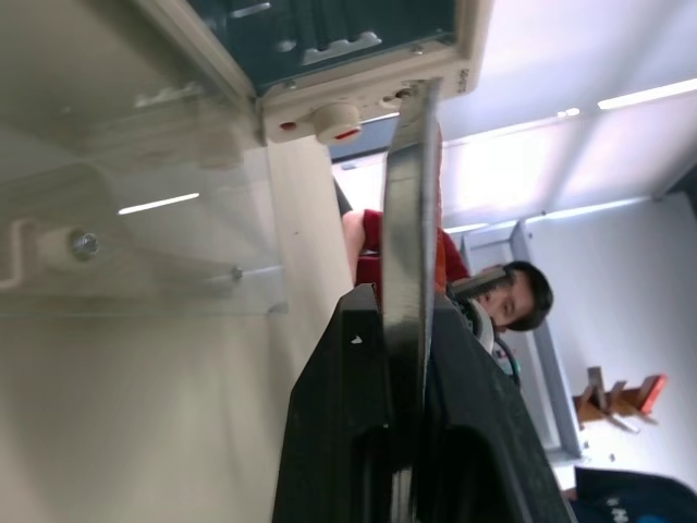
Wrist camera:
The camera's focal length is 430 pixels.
Prompt: What distance is the point at (23, 246) from the camera at? Reply in plain English.
Response: The depth of the point at (23, 246) is 0.132 meters.

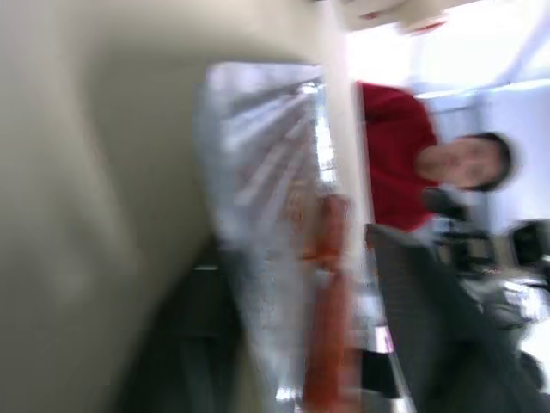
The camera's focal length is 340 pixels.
Prompt: What distance is the point at (111, 13) from the camera at? Reply in plain English.
Response: The depth of the point at (111, 13) is 0.062 meters.

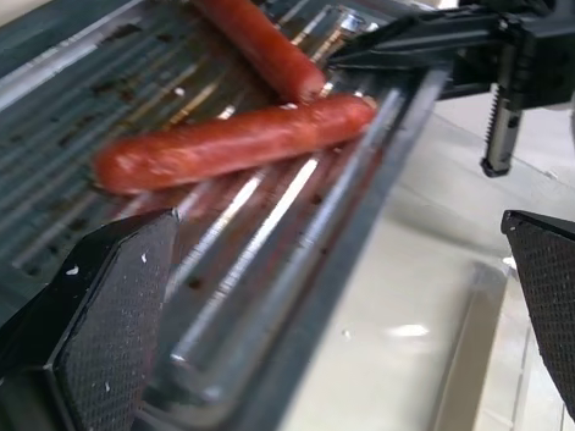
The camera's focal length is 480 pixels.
Prompt: What distance is the point at (446, 167) from the camera at? Reply in plain English.
Response: The depth of the point at (446, 167) is 0.297 meters.

